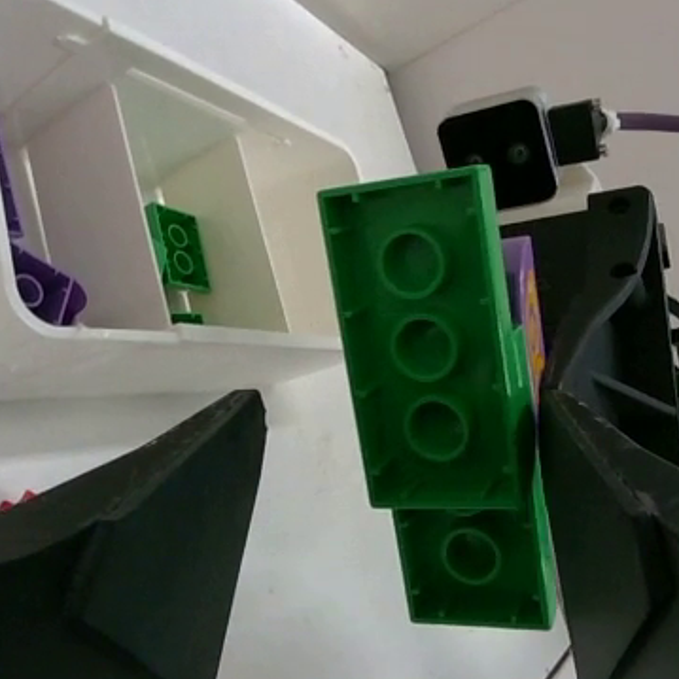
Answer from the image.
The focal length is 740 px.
Moving the green lego @ (173, 227) over to the green brick @ (437, 369) requires a horizontal shift in the frame to the right.
depth from camera, the green lego @ (173, 227) vs the green brick @ (437, 369): farther
The answer for where the green lego @ (173, 227) is vertically in the image relative to the green brick @ (437, 369) is up.
